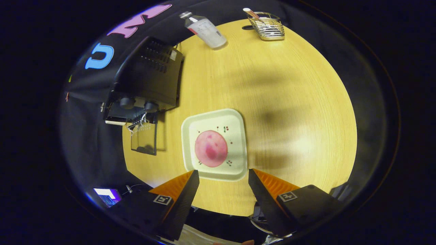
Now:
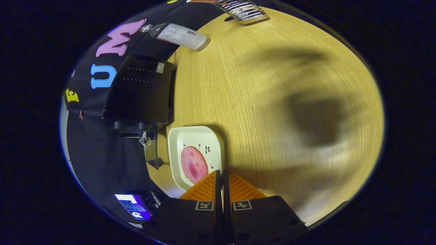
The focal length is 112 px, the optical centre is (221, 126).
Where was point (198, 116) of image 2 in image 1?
[214, 103]
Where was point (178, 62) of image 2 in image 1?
[186, 54]
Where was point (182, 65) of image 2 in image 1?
[192, 57]
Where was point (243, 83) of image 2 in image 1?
[257, 84]
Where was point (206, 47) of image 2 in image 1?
[224, 48]
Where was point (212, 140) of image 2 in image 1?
[228, 120]
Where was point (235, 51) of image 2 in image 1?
[253, 60]
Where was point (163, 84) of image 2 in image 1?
[172, 71]
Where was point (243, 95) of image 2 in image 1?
[257, 92]
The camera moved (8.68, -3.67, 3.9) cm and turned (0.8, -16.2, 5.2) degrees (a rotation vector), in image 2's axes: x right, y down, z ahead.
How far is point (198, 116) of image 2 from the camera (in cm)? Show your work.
In image 1: (214, 103)
Lens distortion: too large to triangulate
Estimated depth ≈ 19.9 cm
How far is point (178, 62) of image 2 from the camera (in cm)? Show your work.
In image 1: (186, 54)
Lens distortion: too large to triangulate
Estimated depth ≈ 30.5 cm
